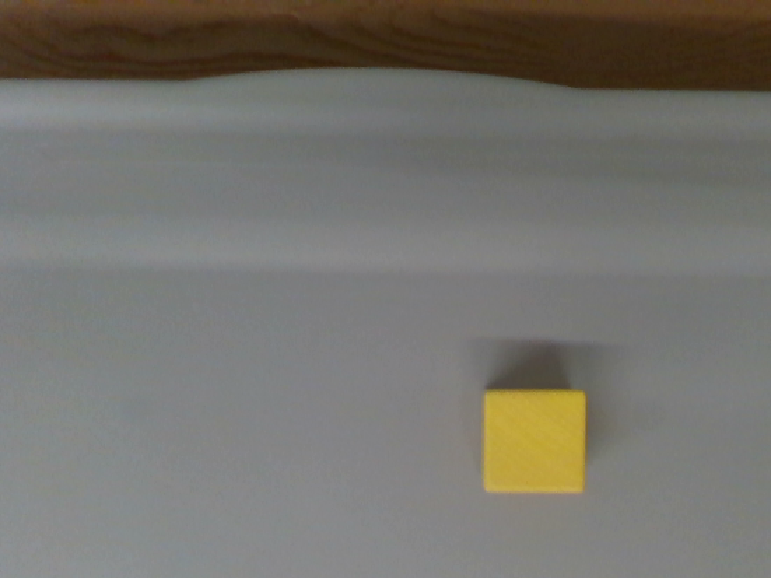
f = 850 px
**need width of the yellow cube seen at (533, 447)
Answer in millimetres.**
roughly 44 mm

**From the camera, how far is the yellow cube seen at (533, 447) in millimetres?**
roughly 369 mm

